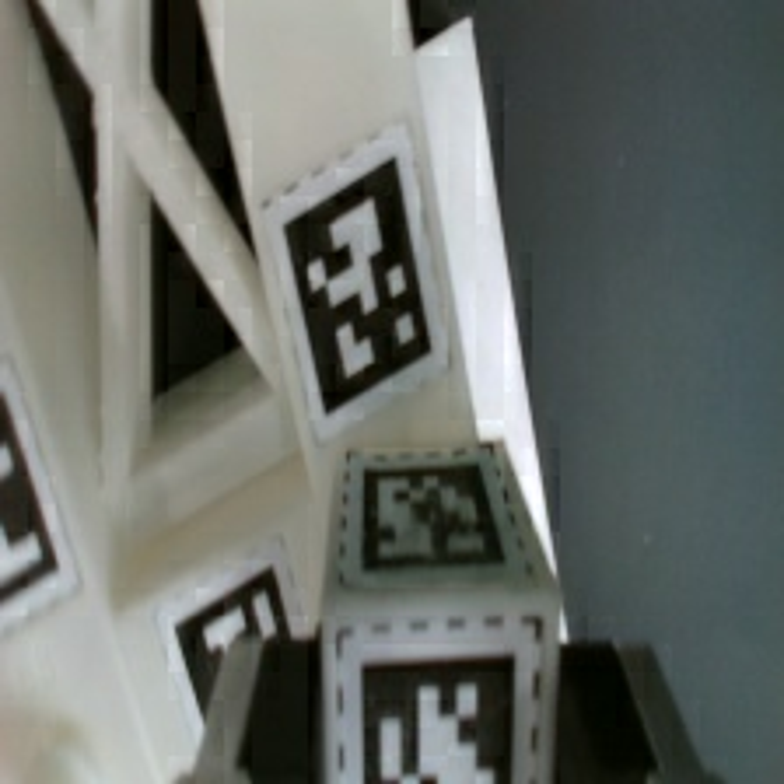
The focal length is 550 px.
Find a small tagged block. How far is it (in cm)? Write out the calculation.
Pixel: (439, 638)
Edges: (323, 614), (558, 614)
Span in the image = 558 - 323 = 235 px
True span ≈ 2.8 cm
Depth = focal length * true span / span in the image = 550 * 2.8 / 235 = 6.6 cm
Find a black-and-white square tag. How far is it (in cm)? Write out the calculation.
Pixel: (351, 253)
Edges: (288, 297), (428, 267)
Span in the image = sqrt((428 - 288)^2 + (297 - 267)^2) = 143 px
True span ≈ 2.3 cm
Depth = focal length * true span / span in the image = 550 * 2.3 / 143 = 8.8 cm
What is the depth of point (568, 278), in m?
0.194
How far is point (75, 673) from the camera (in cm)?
10.2
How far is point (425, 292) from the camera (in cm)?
9.2
